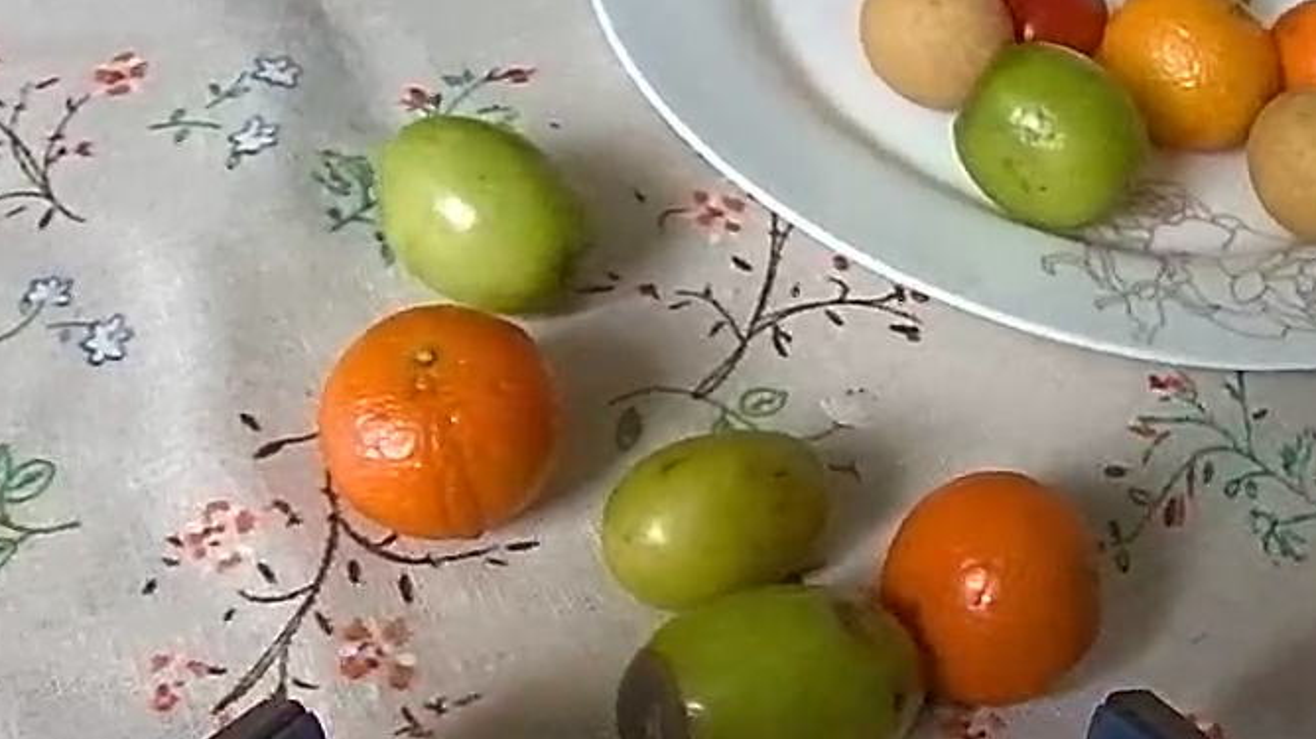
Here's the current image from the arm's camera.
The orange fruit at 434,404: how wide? about 3.2 cm
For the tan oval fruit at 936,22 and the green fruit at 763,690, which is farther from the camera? the tan oval fruit
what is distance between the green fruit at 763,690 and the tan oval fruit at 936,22 about 13.5 cm
